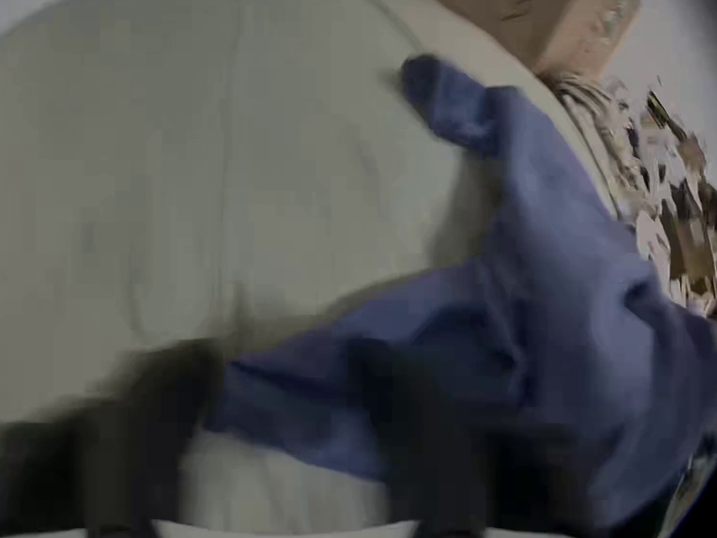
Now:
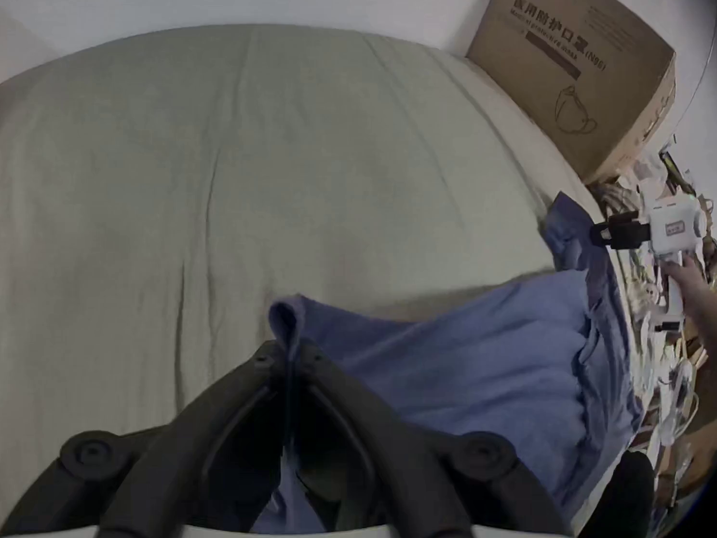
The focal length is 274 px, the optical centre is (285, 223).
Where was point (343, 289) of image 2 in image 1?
[51, 127]
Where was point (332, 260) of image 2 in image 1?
[57, 109]
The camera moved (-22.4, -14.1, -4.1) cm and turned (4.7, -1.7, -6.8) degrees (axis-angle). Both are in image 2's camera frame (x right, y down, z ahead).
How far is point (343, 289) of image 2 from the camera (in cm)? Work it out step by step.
Match in image 1: (51, 127)
Lens distortion: too large to triangulate
Depth ~ 21.6 cm
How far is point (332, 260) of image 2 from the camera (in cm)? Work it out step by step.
Match in image 1: (57, 109)
Lens distortion: too large to triangulate
Depth ~ 23.0 cm
